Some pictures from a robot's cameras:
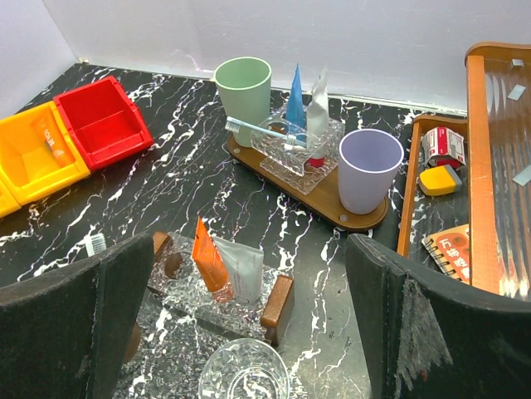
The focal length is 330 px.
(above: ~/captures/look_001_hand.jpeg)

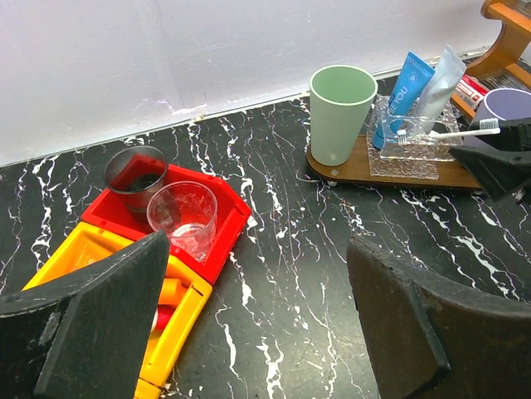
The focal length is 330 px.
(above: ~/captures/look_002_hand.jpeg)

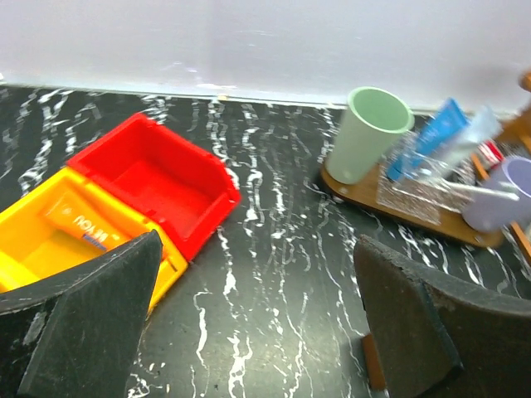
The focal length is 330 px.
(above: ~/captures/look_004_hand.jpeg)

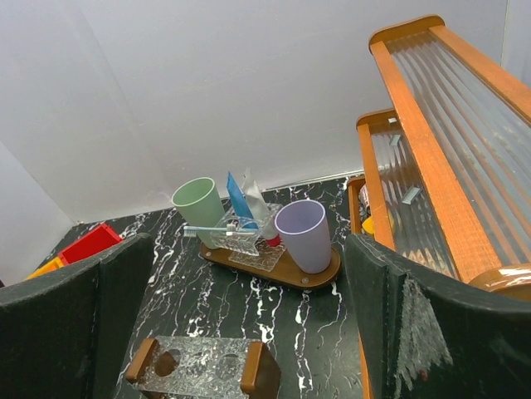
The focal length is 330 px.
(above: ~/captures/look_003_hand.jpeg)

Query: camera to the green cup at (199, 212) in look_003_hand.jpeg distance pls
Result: 594 mm
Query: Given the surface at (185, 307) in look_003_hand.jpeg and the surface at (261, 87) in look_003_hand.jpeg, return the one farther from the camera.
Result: the surface at (261, 87) in look_003_hand.jpeg
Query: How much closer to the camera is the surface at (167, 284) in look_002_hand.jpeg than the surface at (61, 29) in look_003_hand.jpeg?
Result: 326 mm
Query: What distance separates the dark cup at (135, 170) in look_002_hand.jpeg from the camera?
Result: 453 mm
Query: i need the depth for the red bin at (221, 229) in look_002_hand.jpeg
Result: 428 mm
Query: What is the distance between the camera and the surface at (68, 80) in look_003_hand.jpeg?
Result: 759 mm
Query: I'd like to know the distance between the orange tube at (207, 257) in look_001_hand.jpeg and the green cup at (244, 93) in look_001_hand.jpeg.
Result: 256 mm
